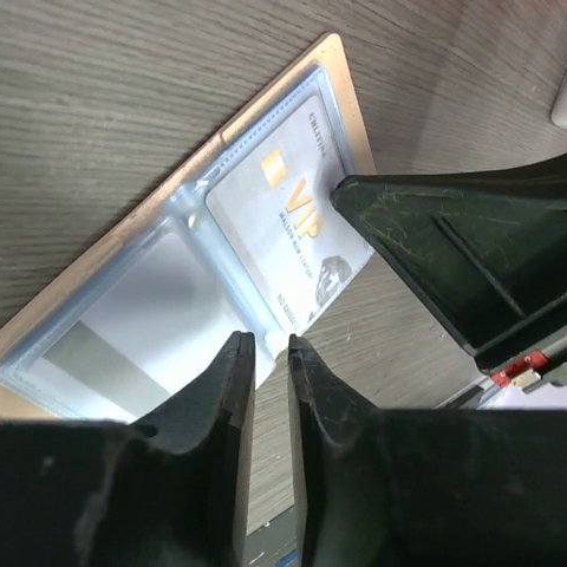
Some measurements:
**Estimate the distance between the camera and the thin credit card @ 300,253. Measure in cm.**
18.4

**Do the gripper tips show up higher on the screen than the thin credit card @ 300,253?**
no

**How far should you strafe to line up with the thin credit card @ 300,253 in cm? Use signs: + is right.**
1.2

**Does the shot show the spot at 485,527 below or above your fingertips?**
below

